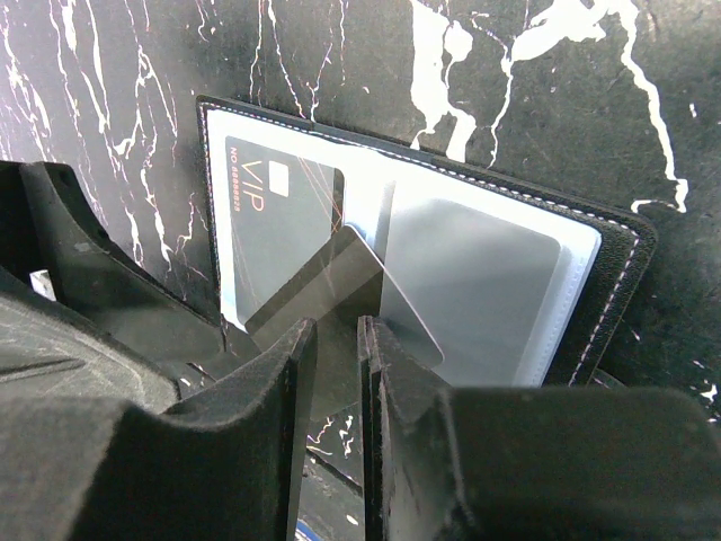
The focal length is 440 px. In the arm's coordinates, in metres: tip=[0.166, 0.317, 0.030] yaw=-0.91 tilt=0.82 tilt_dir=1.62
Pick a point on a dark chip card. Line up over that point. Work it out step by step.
Dark chip card: pixel (286, 196)
Spot straight below the gripper: (353, 314)
Gap right in the picture ~ -0.028 m
Gap up in the picture ~ 0.037 m
Picture right, in the arm's axes = (cos(yaw), sin(yaw)) = (cos(-0.91), sin(-0.91)) = (0.614, -0.790)
Picture up, in the arm's axes = (-sin(yaw), cos(yaw)) = (0.790, 0.614)
Move = gap right * picture right + gap up * picture up = -0.028 * (0.614, -0.790) + 0.037 * (0.790, 0.614) = (0.012, 0.045) m
Target = tip + move = (0.166, 0.317) + (0.012, 0.045) = (0.178, 0.362) m
Distance to move = sqrt(0.012**2 + 0.045**2) = 0.047 m
Lined up already (within 0.02 m)? 0.047 >= 0.02, so no
